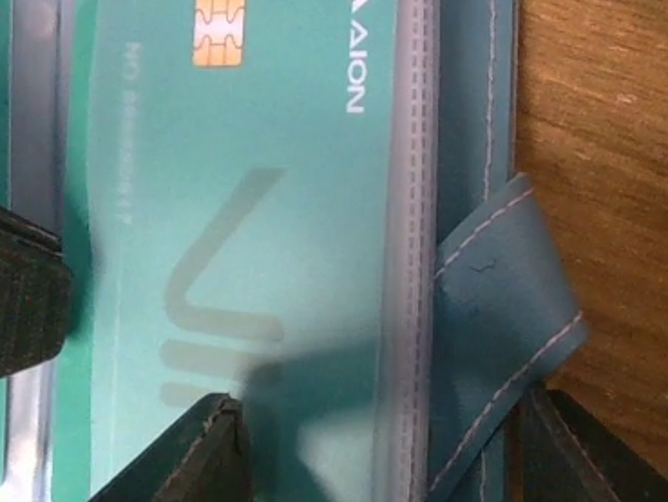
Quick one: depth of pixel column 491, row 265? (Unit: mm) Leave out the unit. 92
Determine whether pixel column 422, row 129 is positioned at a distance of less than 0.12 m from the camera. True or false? true
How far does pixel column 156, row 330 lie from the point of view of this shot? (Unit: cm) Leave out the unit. 10.4
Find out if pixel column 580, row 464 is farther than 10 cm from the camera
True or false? false
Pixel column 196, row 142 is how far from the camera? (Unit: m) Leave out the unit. 0.101
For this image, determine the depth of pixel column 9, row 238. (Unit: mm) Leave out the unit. 104
